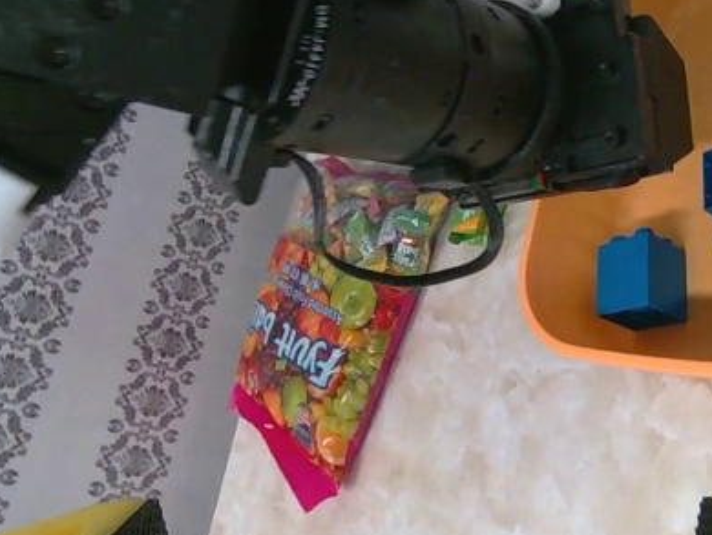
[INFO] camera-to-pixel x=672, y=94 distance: 25.0 cm
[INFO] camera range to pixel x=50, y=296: 69.9 cm
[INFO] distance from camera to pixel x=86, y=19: 14.2 cm
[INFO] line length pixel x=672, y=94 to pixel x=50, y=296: 60.7 cm
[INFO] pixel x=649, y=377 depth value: 35.2 cm
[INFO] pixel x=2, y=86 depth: 14.6 cm
